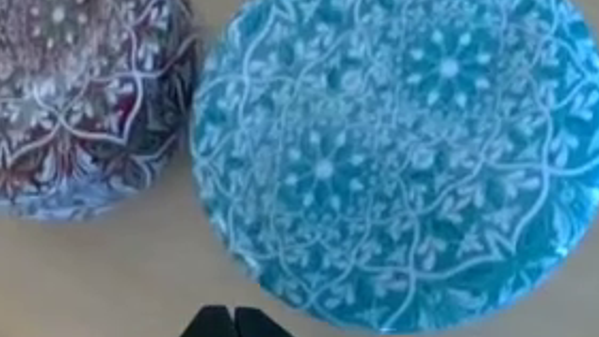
camera range to the spot at (216, 135) (millimeters): 112
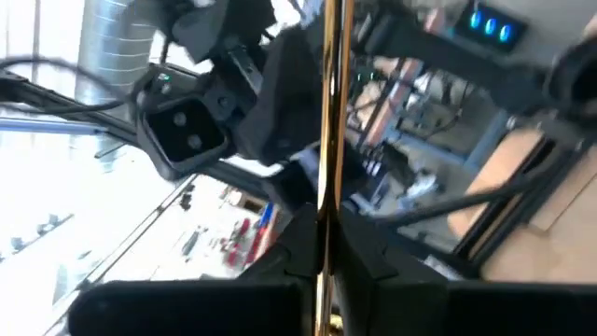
camera range to the spot at (86, 168) (millimeters): 2422
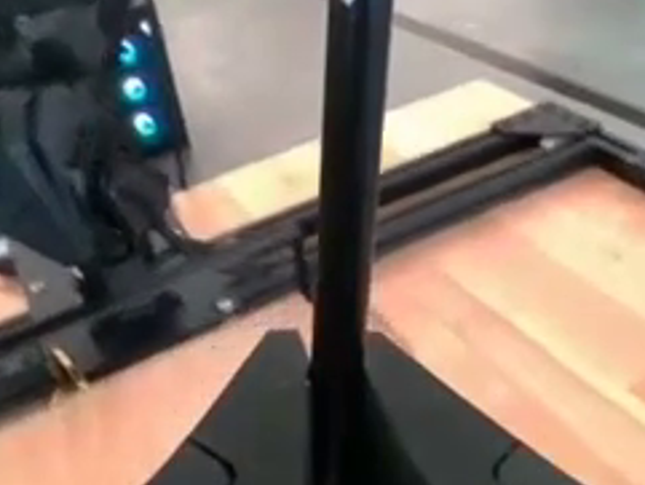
camera range to the spot at (164, 137) (millimeters): 2685
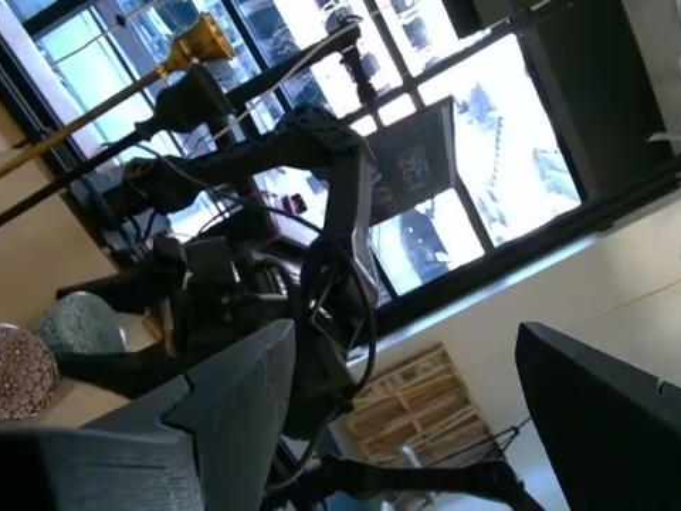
camera range to the spot at (485, 41) (millimeters): 3167
